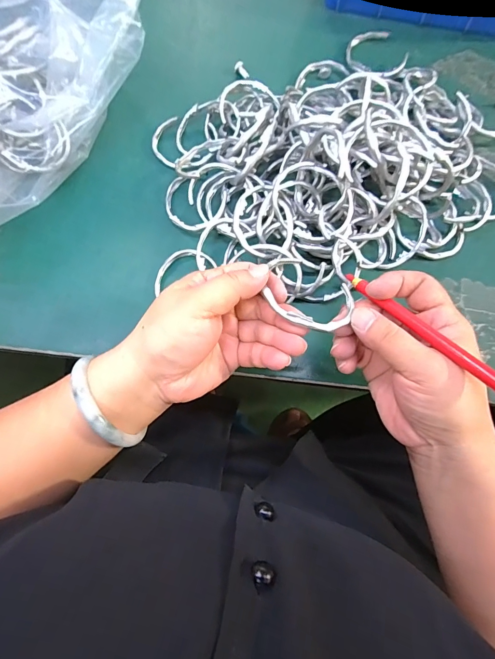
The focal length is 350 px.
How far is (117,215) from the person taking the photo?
343 millimetres

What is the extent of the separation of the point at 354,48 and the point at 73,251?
1.191 ft

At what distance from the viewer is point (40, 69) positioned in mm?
327

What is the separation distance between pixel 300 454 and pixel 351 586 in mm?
156

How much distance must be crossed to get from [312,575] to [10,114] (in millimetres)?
429

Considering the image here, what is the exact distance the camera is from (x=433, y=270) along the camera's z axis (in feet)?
1.050

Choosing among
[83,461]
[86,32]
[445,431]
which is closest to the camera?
[445,431]

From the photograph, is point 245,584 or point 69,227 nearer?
point 245,584

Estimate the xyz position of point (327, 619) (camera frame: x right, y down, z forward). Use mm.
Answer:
(34, 123, 150)

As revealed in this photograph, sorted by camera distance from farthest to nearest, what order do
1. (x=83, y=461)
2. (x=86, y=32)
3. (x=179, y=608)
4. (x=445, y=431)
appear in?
1. (x=86, y=32)
2. (x=83, y=461)
3. (x=445, y=431)
4. (x=179, y=608)

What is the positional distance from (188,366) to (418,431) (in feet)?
0.487

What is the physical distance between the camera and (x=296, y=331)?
22.6 cm

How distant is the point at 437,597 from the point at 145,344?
0.697ft

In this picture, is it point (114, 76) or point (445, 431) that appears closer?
point (445, 431)

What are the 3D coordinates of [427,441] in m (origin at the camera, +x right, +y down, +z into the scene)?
(0.112, 0.069, 0.220)

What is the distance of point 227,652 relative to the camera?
0.431ft

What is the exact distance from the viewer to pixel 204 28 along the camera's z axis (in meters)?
0.404

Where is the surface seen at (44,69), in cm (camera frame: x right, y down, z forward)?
(-18.8, -24.1, 32.8)

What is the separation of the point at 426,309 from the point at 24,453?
10.60 inches

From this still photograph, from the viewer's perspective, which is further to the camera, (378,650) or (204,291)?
(204,291)

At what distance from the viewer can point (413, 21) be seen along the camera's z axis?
387 mm

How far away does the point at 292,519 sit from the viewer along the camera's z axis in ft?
0.666

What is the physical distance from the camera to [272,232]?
31.5 centimetres
